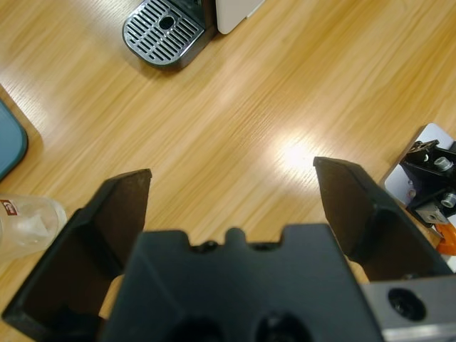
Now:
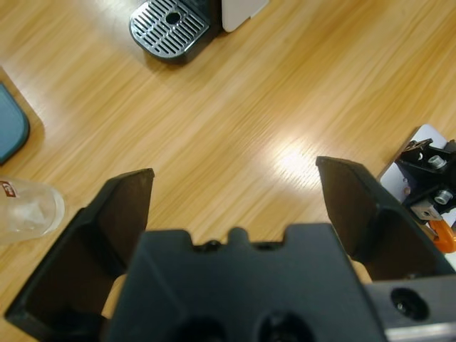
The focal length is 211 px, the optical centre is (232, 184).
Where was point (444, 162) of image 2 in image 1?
[450, 164]
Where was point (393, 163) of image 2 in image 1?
[398, 165]
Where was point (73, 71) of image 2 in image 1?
[68, 81]
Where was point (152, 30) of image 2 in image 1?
[145, 36]
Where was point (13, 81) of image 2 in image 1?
[10, 93]
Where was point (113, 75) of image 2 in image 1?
[109, 83]
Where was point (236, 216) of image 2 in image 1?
[238, 222]
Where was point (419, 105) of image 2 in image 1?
[424, 102]
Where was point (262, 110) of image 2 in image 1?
[261, 113]
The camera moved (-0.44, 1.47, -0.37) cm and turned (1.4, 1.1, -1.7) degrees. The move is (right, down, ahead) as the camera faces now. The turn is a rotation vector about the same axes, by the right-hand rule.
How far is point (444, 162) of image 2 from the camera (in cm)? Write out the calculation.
In image 1: (450, 164)
Lens distortion: too large to triangulate
Depth ≈ 23.7 cm
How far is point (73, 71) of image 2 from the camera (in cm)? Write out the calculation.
In image 1: (68, 81)
Lens distortion: small
With the camera's turn undone = (68, 81) rotated by (-1.4, -1.1, 1.7) degrees = (67, 81)
Disparity in y = 81 - 71 = 10 px
Pixels from centre = 81 - 184 = -103 px
Depth = (focal length · move down - pixels from centre · move ahead) / disparity = (211 · 1.47 - (-103) · (-0.37)) / 10 = (310.17 - 38.11) / 10 = 272.06 / 10 = 27.2 cm
